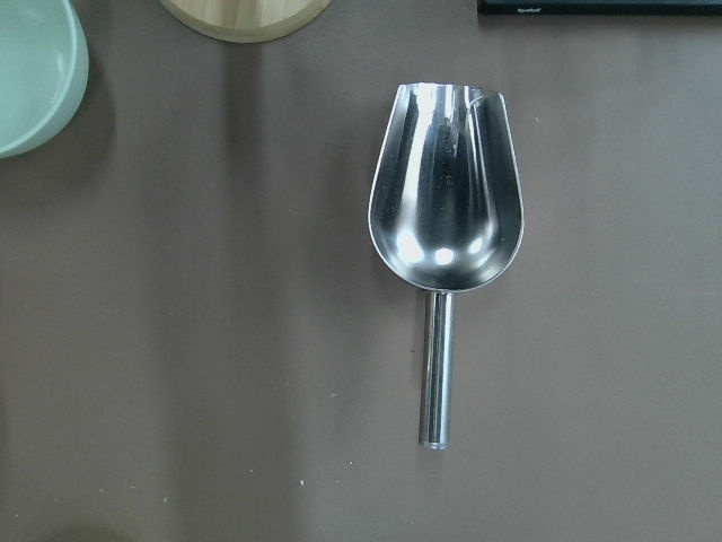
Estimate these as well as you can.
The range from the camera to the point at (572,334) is 36.7 cm.
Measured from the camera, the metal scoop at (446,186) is 34.4 cm away.
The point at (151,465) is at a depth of 36.7 cm.
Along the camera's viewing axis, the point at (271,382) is 36.6 cm out.
